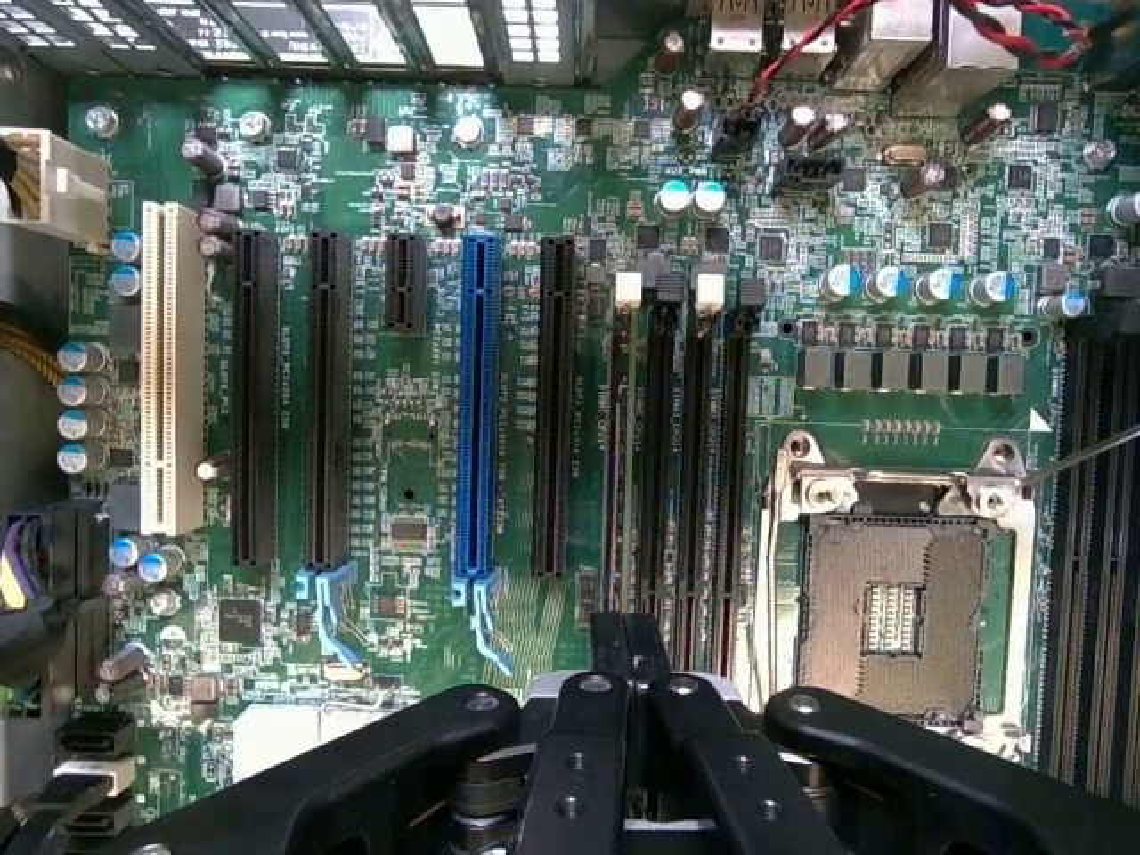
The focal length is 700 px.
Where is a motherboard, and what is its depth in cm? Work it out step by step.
Position in the image: (481, 369)
Edges: (77, 440), (1064, 379)
Apparent size = sqrt((1064 - 77)**2 + (440 - 379)**2) = 989 px
Actual size ~ 27.1 cm
Depth = focal length * actual size / apparent size = 700 * 27.1 / 989 = 19.2 cm
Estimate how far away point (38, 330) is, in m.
0.184
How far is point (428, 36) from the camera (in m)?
0.167
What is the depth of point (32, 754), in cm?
19.1
